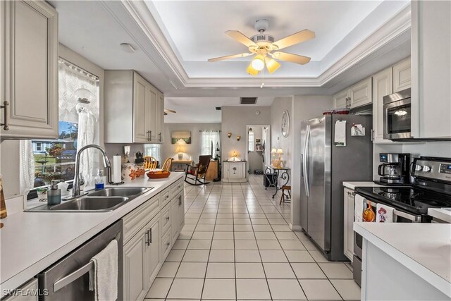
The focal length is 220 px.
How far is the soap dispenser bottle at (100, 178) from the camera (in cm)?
208.2
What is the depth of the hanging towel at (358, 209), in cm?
209.4
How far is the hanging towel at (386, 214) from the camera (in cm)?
173.5
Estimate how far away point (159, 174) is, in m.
2.684
